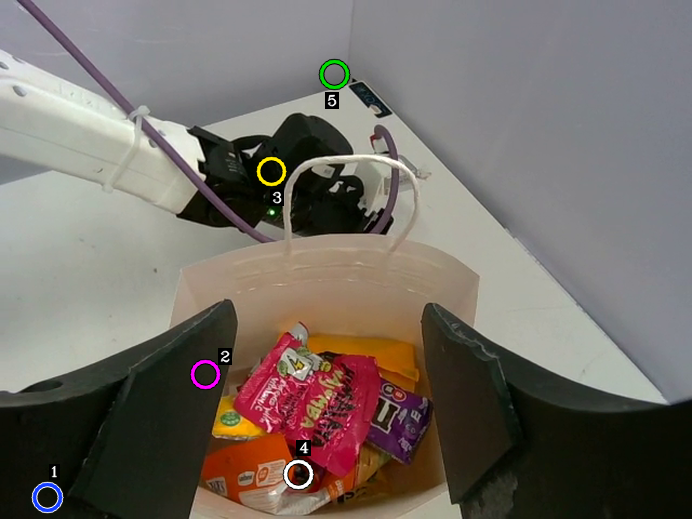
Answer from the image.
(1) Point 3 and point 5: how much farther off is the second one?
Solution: approx. 454 mm
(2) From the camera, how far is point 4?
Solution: approx. 325 mm
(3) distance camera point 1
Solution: approx. 60 mm
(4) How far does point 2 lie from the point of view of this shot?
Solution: approx. 118 mm
